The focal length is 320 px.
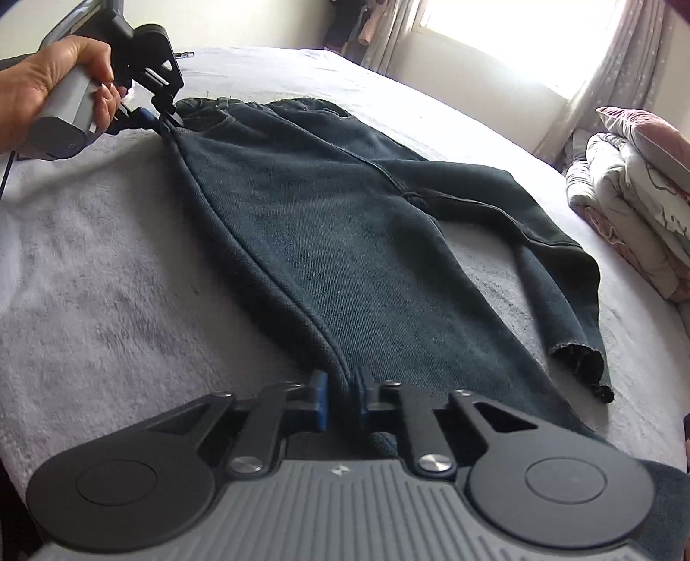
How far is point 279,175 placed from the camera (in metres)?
0.265

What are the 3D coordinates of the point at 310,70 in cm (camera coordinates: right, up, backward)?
(-10.8, 76.3, -91.2)

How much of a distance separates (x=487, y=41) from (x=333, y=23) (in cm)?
124.4

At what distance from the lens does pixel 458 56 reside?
188.3 centimetres

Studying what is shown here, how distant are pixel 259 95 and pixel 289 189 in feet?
1.337

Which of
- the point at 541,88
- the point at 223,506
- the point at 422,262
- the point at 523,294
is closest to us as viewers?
the point at 223,506

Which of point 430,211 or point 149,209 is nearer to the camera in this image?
point 149,209

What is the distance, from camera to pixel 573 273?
1.103ft

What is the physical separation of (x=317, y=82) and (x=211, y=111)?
0.600 m

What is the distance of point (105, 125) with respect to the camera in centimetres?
14.9

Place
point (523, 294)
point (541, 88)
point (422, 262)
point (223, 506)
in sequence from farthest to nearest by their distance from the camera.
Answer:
point (541, 88)
point (523, 294)
point (422, 262)
point (223, 506)

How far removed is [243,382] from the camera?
0.154 m

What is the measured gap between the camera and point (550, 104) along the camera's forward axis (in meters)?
1.722

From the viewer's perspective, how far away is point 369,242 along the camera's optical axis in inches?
9.98

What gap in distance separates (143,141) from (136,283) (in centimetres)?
23.8

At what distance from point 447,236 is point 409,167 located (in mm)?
99

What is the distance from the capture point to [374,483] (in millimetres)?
53

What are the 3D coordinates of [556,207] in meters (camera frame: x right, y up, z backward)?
(0.546, 0.216, -0.665)

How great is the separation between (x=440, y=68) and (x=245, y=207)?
2.610 meters

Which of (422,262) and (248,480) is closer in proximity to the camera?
(248,480)

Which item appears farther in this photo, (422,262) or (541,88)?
(541,88)

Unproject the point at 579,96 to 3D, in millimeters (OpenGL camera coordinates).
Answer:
(1678, 1390, -1470)

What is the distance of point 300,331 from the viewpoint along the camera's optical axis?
0.153 meters
